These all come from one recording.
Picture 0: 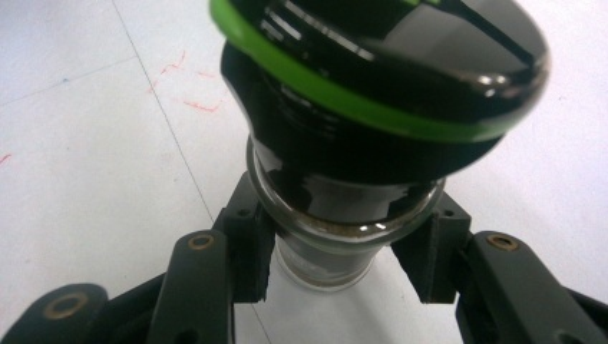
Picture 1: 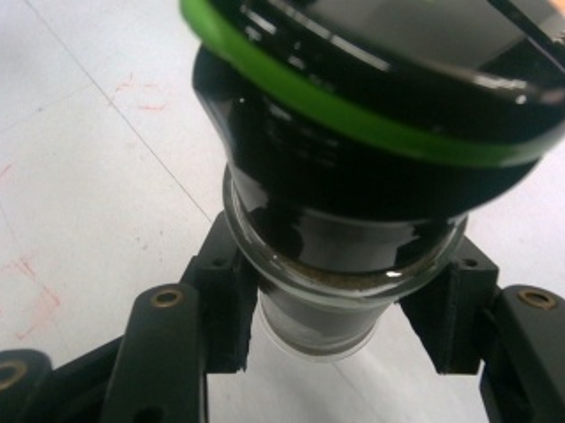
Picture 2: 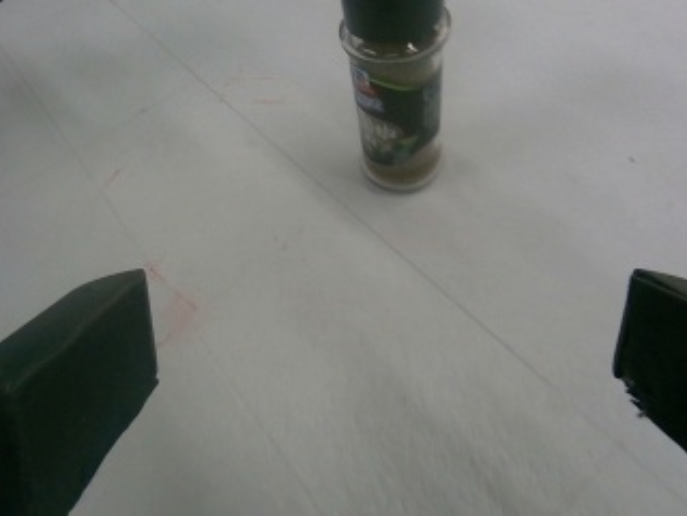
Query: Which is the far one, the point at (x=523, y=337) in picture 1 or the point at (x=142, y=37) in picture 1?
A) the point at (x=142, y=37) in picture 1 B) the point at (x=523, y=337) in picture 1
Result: A)
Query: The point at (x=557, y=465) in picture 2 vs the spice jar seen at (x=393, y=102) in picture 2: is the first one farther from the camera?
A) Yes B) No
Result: B)
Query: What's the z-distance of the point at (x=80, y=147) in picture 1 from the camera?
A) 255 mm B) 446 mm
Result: A)
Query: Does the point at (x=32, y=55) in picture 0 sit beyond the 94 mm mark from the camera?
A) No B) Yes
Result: B)
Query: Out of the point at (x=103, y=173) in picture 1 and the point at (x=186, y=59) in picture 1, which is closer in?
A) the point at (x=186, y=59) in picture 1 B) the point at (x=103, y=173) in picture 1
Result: B)
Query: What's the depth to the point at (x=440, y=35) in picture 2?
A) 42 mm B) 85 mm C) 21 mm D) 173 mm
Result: D)
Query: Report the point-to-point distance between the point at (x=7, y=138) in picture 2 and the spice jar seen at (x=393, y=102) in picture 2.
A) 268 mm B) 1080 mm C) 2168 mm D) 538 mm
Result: A)
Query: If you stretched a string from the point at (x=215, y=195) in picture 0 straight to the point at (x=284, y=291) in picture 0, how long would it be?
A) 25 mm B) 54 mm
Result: B)
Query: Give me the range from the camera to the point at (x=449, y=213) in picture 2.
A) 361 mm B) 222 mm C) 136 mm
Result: B)
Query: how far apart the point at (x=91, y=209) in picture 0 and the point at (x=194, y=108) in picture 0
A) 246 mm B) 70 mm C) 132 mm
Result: B)
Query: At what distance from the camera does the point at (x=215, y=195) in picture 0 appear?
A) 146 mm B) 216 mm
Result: A)
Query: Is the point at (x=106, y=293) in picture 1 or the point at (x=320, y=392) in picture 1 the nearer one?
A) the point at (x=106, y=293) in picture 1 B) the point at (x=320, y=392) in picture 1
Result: B)
